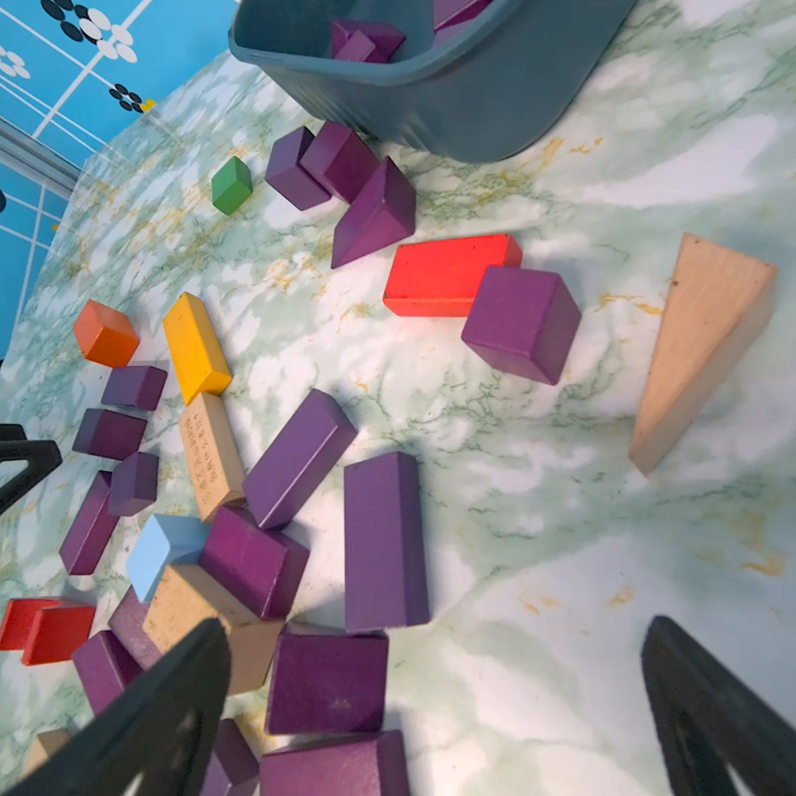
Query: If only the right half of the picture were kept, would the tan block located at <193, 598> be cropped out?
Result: yes
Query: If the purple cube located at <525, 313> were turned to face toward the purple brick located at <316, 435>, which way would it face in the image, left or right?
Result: left
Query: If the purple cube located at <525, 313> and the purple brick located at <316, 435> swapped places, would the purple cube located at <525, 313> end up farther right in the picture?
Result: no
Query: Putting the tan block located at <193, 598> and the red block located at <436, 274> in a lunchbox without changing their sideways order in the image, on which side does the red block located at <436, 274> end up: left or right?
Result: right
